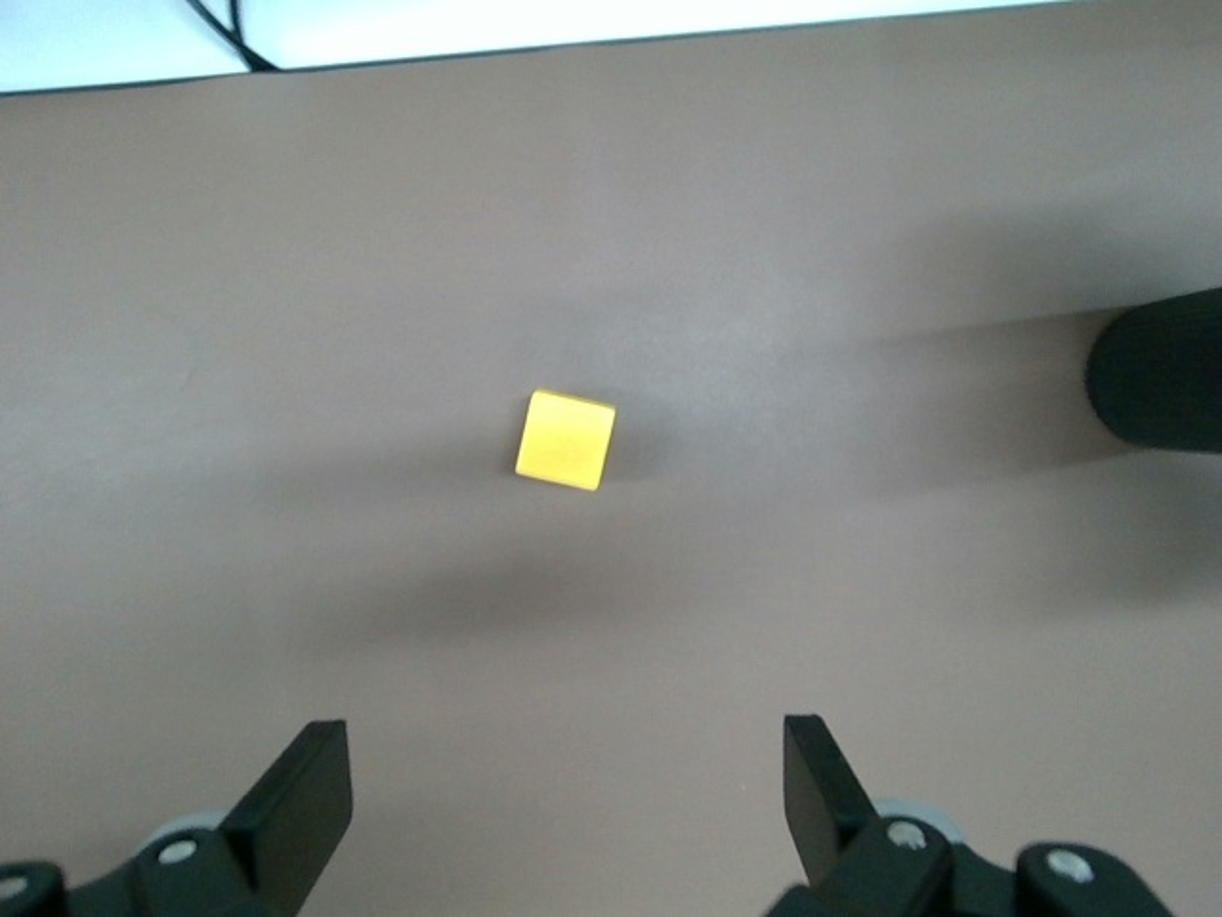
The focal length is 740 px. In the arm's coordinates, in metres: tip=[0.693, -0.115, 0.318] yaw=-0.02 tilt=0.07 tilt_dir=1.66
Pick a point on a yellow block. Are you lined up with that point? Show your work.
Yellow block: at (566, 438)
Where the gripper would land: (599, 528)
Gap right in the picture ≈ -0.018 m
Gap up in the picture ≈ 0.061 m
Picture right, in the arm's axes = (cos(yaw), sin(yaw)) = (cos(-0.02), sin(-0.02)) = (1.000, -0.020)
Picture up, in the arm's axes = (-sin(yaw), cos(yaw)) = (0.020, 1.000)
Move = gap right · picture right + gap up · picture up = -0.018 · (1.000, -0.020) + 0.061 · (0.020, 1.000) = (-0.017, 0.061) m
New position = tip + move = (0.693, -0.115) + (-0.017, 0.061) = (0.676, -0.054) m
Distance to move = √((-0.017)² + 0.061²) = 0.063 m
Lined up (within 0.02 m)? 0.063 ≥ 0.02, so no
